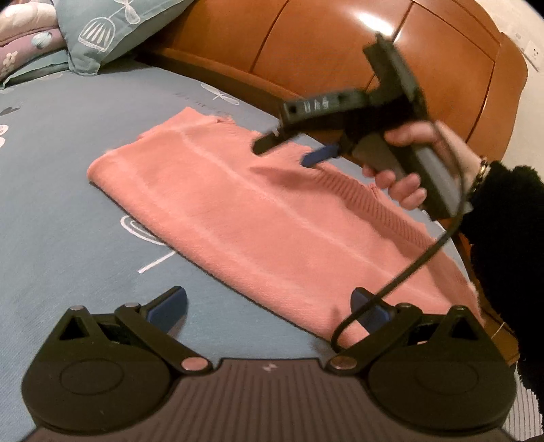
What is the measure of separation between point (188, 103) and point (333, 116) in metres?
0.32

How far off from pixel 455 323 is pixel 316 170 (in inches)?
11.00

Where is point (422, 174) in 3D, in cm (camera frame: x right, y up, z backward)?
(14.5, 5.0, -20.4)

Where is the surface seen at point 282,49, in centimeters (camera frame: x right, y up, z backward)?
(2.9, 40.7, -47.1)

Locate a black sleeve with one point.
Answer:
(506, 245)

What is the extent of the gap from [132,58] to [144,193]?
677 millimetres

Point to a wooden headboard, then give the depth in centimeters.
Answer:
(306, 51), 45.8 centimeters

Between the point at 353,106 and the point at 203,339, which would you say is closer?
the point at 203,339

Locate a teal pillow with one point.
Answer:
[112,27]

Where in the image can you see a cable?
(408, 268)

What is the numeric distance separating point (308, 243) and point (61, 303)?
0.657 feet

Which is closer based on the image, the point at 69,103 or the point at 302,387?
the point at 302,387

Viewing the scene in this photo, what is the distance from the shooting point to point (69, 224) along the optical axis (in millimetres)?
151

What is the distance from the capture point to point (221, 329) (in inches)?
5.94

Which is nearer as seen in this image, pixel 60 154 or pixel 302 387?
pixel 302 387

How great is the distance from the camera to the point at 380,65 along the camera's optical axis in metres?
0.18

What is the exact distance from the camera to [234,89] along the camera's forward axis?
1.768 ft

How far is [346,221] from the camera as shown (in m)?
0.27

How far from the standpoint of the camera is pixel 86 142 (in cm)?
22.5

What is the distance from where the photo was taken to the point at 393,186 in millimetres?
227

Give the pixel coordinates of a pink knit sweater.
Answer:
[258,224]

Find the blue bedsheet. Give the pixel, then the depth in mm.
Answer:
(61, 211), 154 mm

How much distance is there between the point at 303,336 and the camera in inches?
6.68
